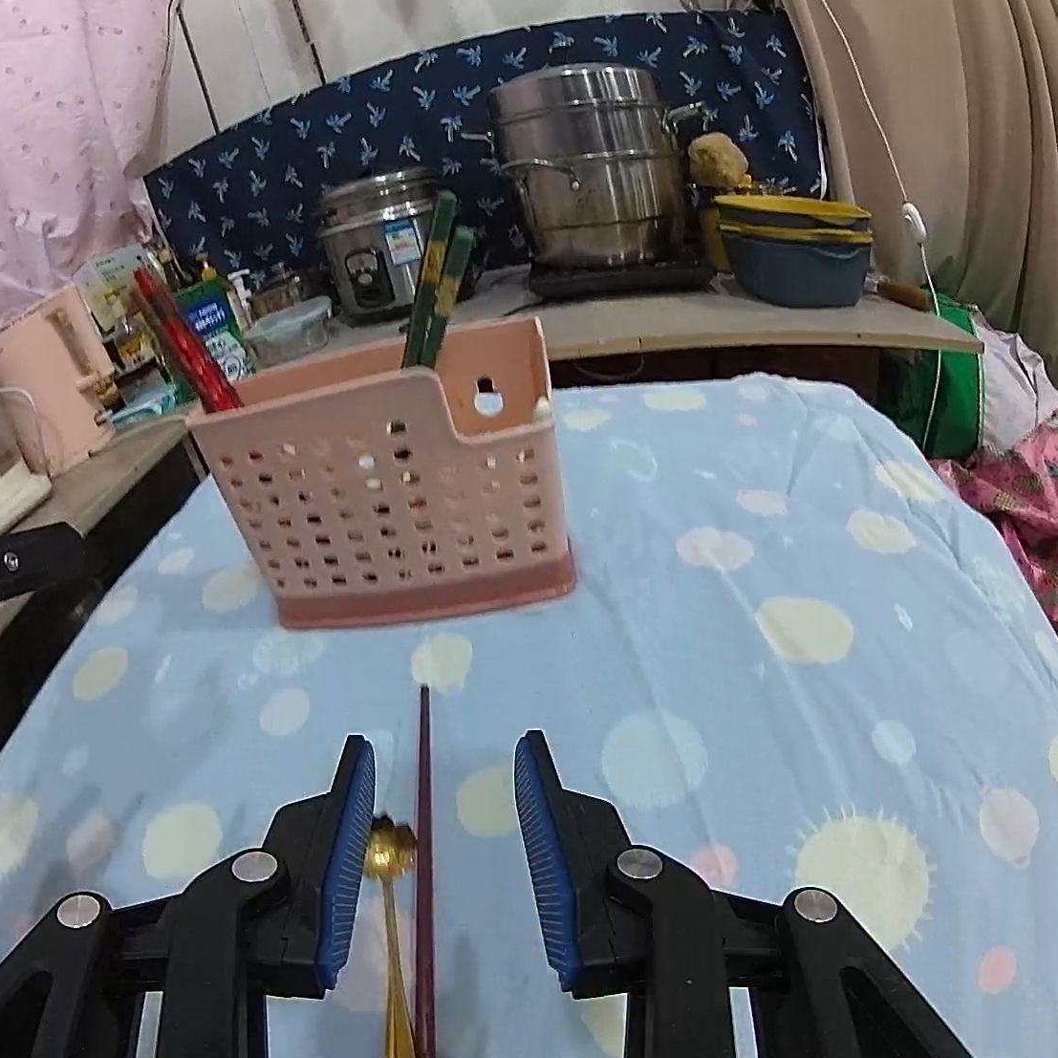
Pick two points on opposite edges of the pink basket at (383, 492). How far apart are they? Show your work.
Physical size ≈ 15.9 cm
Edges: (360, 347), (409, 621)
Size in the image = sqrt((409 - 360)^2 + (621 - 347)^2) = 278 px
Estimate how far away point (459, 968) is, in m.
0.189
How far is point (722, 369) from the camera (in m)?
0.640
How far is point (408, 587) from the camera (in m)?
0.332
